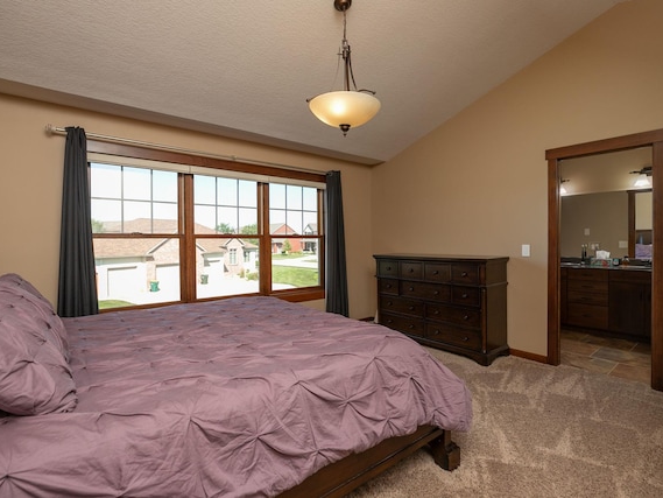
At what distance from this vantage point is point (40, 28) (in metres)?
2.27

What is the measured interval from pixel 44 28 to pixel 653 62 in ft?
14.6

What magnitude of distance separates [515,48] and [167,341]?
12.3 ft

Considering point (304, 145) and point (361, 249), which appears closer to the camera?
point (304, 145)

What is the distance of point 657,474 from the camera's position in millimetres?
1793

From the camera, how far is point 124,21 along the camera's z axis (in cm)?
233

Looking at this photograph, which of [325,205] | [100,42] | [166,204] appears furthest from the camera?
[325,205]

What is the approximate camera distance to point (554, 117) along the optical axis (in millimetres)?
3350

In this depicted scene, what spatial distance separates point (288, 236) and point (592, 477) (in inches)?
140

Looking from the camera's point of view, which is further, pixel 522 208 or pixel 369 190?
pixel 369 190

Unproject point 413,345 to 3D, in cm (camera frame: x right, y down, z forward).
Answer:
(43, 51, 185)

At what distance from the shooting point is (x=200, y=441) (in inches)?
45.3

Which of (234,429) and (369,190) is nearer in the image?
(234,429)

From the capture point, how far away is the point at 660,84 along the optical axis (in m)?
2.75

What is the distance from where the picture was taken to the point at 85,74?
2.63 meters

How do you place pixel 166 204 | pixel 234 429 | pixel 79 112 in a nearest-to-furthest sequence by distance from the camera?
pixel 234 429 < pixel 79 112 < pixel 166 204

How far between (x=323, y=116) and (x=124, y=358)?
1675 mm

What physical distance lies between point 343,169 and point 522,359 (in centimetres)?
317

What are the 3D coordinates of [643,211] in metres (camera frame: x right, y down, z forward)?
(4.17, -0.50, 4.59)

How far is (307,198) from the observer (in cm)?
472

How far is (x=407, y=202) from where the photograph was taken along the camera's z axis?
4.71 metres

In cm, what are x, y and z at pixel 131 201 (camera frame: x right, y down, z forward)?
(-192, -46, 342)

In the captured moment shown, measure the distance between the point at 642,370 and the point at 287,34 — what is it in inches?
169
